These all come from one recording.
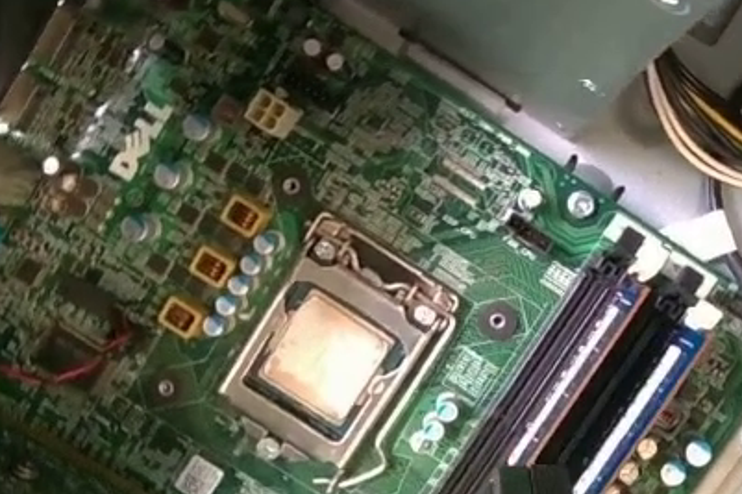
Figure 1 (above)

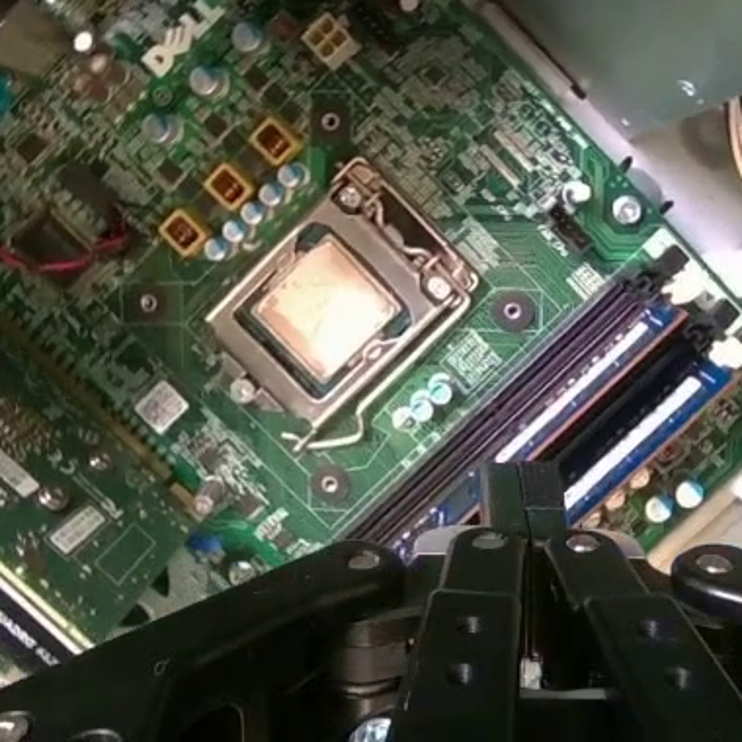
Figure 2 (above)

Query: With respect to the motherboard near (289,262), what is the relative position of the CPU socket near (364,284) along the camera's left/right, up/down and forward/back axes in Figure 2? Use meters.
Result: right 0.021 m; down 0.006 m; forward 0.000 m
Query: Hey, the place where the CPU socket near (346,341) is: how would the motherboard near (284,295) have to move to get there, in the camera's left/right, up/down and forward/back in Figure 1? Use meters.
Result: right 0.019 m; down 0.014 m; back 0.000 m
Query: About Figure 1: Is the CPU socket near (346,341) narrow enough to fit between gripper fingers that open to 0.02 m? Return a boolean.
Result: false
